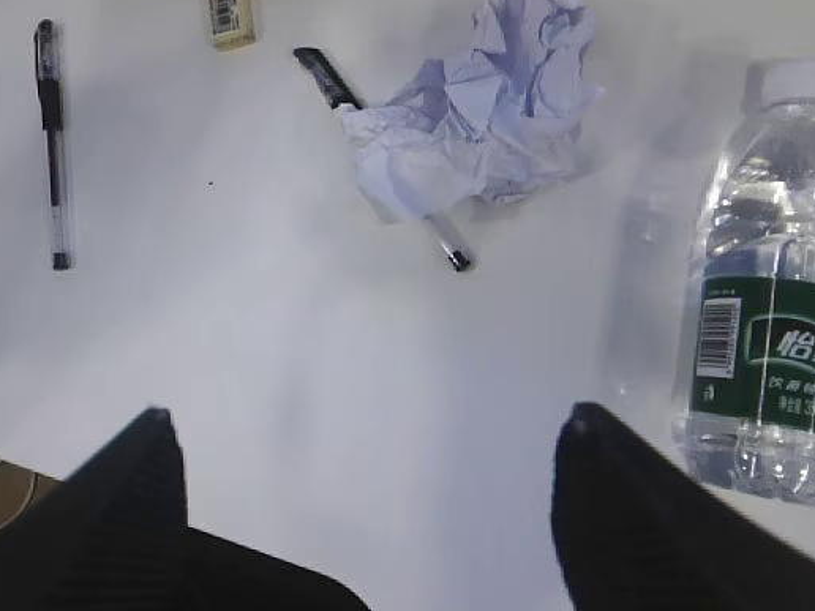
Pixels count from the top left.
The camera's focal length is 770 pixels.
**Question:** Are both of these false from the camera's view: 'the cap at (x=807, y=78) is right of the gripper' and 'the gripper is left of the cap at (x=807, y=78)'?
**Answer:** No

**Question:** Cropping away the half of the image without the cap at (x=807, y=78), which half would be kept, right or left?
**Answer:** Right

